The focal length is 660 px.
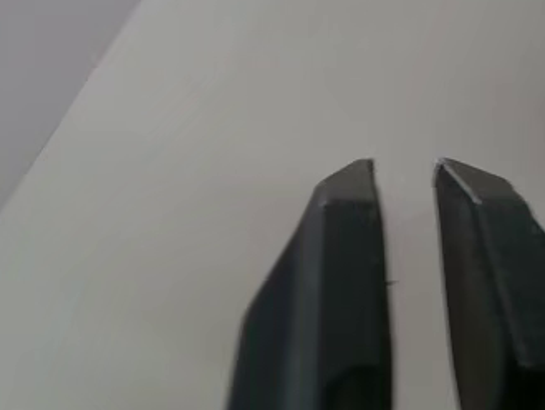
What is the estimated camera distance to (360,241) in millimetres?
71

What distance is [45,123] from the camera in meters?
0.22

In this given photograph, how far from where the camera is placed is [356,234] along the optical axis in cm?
7.2

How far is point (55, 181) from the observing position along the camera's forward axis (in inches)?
8.06

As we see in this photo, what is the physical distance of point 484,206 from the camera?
7.4 centimetres

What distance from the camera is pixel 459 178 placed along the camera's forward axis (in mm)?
83

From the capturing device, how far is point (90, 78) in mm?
221

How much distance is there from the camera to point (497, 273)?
2.58 inches
